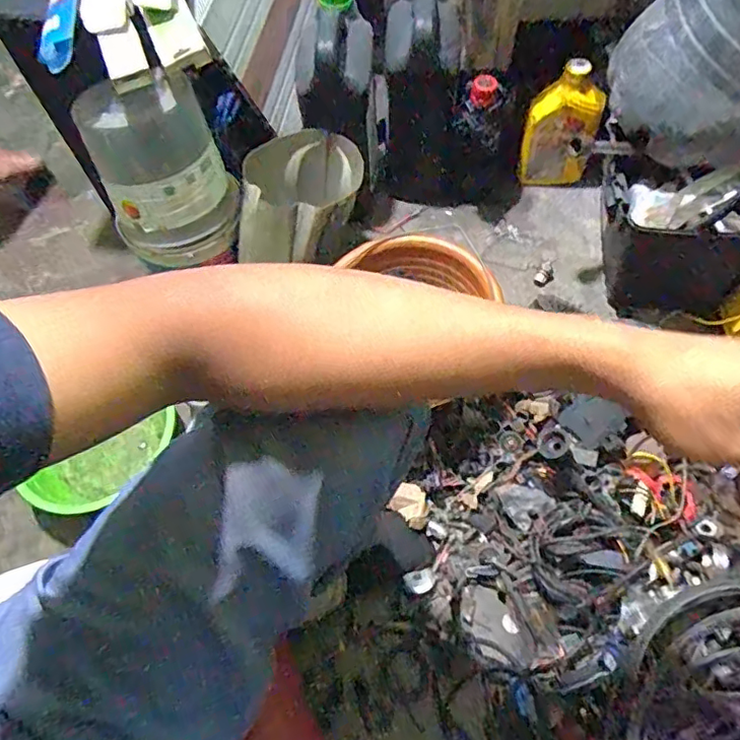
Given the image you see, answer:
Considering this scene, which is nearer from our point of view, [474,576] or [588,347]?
[588,347]

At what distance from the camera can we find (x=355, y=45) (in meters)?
0.908

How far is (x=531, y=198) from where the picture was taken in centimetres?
104.7

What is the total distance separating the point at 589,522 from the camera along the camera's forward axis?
704mm

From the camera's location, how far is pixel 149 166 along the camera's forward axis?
0.751 meters

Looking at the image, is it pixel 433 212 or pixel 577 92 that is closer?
pixel 577 92

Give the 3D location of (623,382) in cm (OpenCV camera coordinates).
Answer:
(13.1, 0.6, 30.0)

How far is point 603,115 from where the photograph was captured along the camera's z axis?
0.916 meters

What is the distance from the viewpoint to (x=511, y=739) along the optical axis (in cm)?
66.2

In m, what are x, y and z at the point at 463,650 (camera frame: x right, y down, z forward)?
(0.114, 0.341, 0.714)

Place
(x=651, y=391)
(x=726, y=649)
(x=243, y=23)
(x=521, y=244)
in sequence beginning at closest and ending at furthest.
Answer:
(x=651, y=391)
(x=726, y=649)
(x=243, y=23)
(x=521, y=244)

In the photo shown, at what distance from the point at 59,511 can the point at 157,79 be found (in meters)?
0.555

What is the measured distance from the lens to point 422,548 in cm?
76.7

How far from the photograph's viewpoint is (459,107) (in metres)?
0.960

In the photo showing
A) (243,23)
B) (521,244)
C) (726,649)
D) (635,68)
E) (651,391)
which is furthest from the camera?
(521,244)

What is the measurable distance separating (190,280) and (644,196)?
751mm

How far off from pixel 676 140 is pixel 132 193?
0.724 meters

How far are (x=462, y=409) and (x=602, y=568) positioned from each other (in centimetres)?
26.3

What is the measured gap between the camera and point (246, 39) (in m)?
0.878

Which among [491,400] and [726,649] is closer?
[726,649]

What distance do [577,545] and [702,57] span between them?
0.609 m

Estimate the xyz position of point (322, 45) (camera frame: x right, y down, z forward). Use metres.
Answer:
(-0.068, -0.464, 0.807)

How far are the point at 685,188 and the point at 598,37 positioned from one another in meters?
0.288
